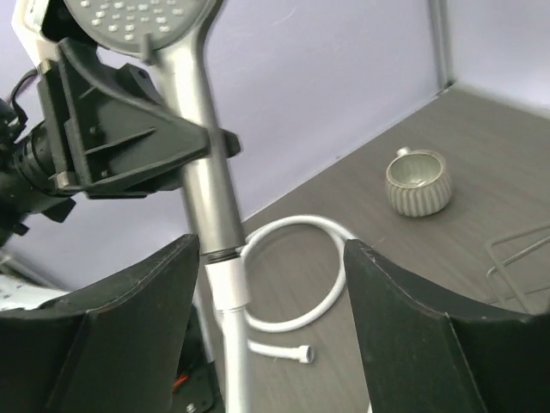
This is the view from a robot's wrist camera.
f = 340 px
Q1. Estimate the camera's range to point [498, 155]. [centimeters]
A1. around 56.1 centimeters

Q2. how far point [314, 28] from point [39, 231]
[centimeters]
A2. around 68.1 centimeters

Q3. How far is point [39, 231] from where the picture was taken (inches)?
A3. around 26.5 inches

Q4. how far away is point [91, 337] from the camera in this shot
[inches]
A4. around 2.5 inches

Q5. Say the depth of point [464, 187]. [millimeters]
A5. around 548 millimeters

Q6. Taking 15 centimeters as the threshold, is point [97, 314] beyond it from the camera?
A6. no

